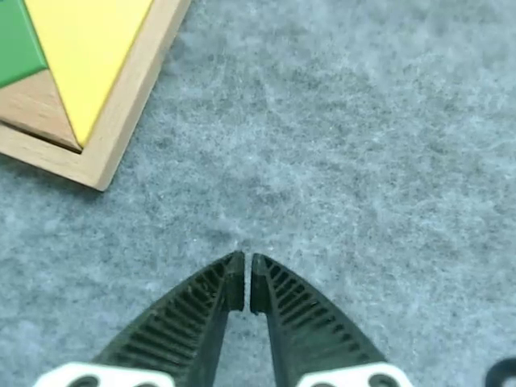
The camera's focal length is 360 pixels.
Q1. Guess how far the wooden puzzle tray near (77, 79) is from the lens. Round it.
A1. approximately 14 cm

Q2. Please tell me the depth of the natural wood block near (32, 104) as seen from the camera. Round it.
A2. approximately 13 cm

